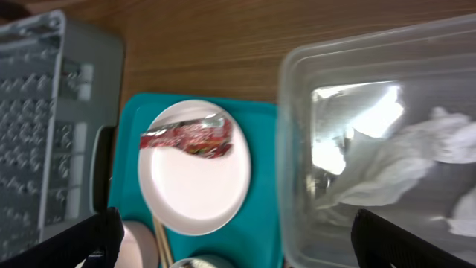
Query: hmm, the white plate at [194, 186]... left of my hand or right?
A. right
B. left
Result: B. left
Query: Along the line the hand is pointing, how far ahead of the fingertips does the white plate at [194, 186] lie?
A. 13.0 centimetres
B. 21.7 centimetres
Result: B. 21.7 centimetres
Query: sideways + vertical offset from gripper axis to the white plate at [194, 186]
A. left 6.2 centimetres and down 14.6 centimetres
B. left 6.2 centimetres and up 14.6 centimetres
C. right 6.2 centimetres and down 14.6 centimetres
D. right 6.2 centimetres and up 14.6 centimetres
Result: A. left 6.2 centimetres and down 14.6 centimetres
